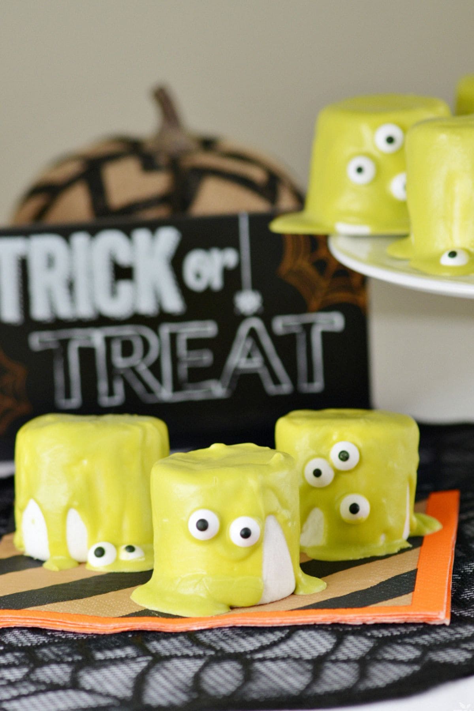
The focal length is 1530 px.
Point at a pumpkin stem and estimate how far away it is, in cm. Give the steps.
Location: (170, 127)
Opposite edges: (158, 86), (178, 154)
Span in pixels = √((178 − 158)² + (154 − 86)²) = 71 px
Real span ≈ 2.3 cm
Distance from the camera = focal length × real span ÷ span in pixels = 1530 × 2.3 ÷ 71 = 49.6 cm
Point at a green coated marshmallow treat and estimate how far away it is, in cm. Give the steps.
Location: (224, 531)
Opposite edges: (190, 615), (259, 447)
Span in pixels = √((259 − 190)² + (615 − 447)²) = 182 px
Real span ≈ 4.1 cm
Distance from the camera = focal length × real span ÷ span in pixels = 1530 × 4.1 ÷ 182 = 34.5 cm
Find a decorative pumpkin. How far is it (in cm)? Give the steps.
Location: (158, 179)
Opposite edges: (23, 196), (283, 170)
Span in pixels = √((283 − 23)² + (196 − 170)²) = 261 px
Real span ≈ 8.2 cm
Distance from the camera = focal length × real span ÷ span in pixels = 1530 × 8.2 ÷ 261 = 48.1 cm
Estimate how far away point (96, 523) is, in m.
0.376
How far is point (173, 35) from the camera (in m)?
0.562
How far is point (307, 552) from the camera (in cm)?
37.5
